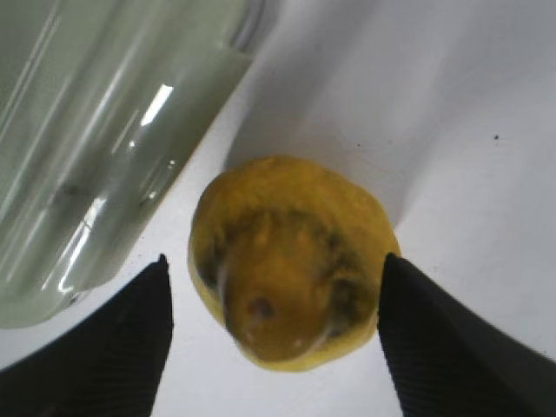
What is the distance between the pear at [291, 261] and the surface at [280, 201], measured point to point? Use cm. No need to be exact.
~2 centimetres

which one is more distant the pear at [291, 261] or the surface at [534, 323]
The surface at [534, 323] is further.

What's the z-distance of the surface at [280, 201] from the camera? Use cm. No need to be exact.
Close to 13 centimetres.

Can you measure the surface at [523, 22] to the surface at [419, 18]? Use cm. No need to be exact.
roughly 4 centimetres

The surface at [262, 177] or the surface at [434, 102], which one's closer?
The closer one is the surface at [262, 177].

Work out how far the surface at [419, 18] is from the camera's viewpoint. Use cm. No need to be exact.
It's roughly 15 centimetres from the lens.

